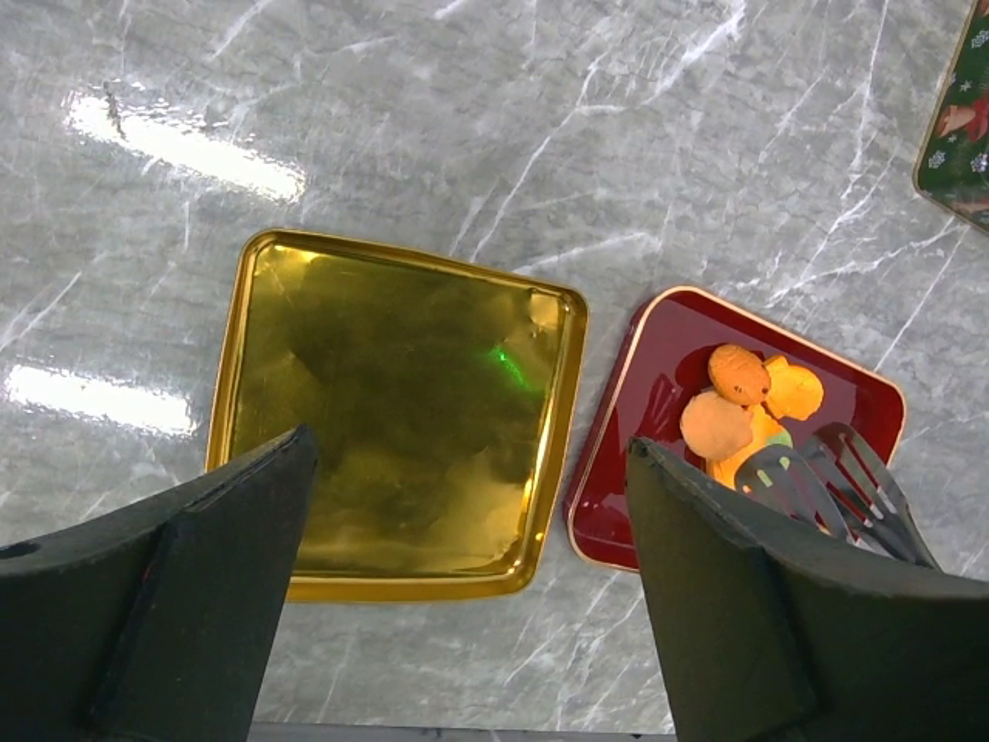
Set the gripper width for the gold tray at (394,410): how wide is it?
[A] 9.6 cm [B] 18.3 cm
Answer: B
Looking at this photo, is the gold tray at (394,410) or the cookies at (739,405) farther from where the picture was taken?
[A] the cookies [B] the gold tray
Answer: A
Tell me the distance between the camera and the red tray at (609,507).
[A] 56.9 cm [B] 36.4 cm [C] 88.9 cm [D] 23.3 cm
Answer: B
